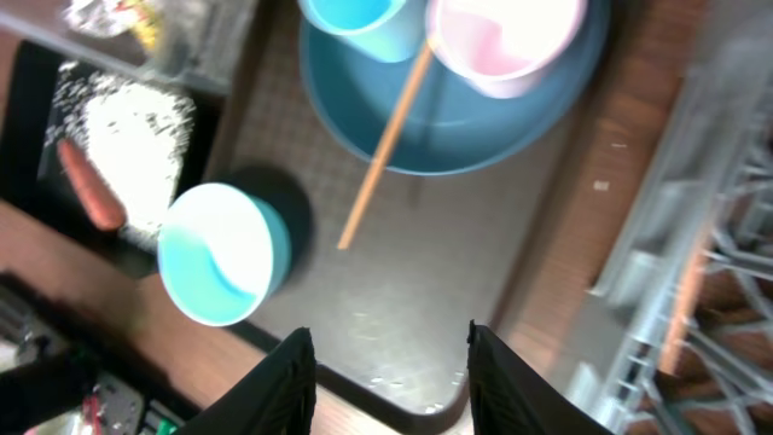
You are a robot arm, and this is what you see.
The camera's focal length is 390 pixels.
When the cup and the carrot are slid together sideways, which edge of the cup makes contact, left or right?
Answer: left
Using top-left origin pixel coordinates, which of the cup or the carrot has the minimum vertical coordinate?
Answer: the cup
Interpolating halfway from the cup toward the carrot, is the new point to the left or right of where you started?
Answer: left
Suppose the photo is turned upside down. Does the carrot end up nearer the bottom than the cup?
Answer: no
